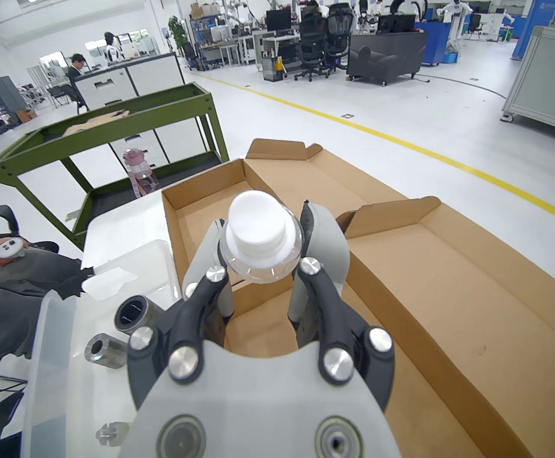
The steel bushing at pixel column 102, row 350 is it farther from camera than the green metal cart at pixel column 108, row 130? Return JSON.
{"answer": false}
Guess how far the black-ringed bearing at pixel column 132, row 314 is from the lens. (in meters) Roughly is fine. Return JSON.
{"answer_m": 0.30}
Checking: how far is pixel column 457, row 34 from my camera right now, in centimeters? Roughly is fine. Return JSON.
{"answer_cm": 392}
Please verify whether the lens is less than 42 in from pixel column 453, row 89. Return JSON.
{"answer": false}
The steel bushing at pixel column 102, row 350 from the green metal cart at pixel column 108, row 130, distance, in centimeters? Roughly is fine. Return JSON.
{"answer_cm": 61}
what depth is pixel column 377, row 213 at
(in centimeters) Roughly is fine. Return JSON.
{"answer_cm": 32}
